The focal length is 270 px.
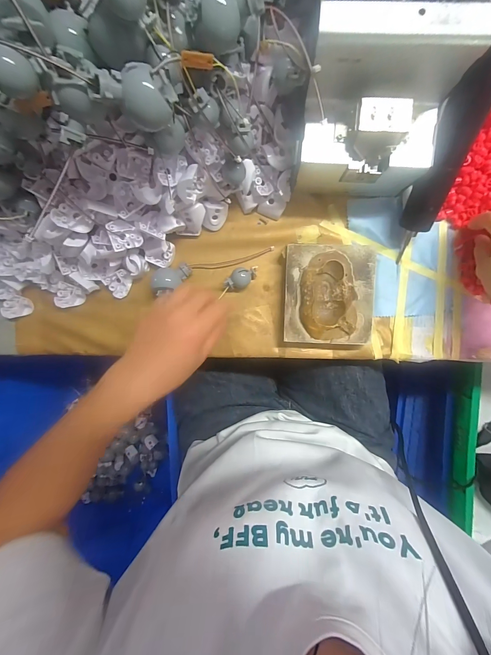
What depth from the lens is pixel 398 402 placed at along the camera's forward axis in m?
0.740

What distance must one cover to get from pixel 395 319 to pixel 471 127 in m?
0.198

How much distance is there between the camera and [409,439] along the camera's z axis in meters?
0.744

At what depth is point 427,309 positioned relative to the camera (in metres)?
0.333

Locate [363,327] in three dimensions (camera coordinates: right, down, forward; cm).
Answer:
(13.9, -0.1, 31.9)

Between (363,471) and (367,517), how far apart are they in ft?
0.260

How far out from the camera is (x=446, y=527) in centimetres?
25.6

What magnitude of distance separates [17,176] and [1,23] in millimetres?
128

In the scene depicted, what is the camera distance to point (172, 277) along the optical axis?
1.086ft

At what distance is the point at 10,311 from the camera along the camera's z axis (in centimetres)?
37.0

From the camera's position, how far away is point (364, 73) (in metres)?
0.234

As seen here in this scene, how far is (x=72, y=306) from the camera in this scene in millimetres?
365

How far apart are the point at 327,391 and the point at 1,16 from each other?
0.452 m

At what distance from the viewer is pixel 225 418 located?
464 millimetres

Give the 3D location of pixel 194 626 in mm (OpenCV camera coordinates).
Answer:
(-34, 197, 187)

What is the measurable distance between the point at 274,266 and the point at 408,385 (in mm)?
593

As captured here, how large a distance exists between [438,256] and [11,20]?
417 millimetres

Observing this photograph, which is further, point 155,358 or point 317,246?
point 317,246

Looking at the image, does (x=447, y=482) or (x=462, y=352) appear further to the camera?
(x=447, y=482)

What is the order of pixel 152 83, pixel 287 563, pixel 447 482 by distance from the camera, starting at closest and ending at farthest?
pixel 152 83 → pixel 287 563 → pixel 447 482

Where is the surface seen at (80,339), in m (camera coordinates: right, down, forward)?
(-0.222, 0.015, 0.375)

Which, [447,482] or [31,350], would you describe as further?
[447,482]

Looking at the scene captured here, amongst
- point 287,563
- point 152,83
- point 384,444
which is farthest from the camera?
point 384,444
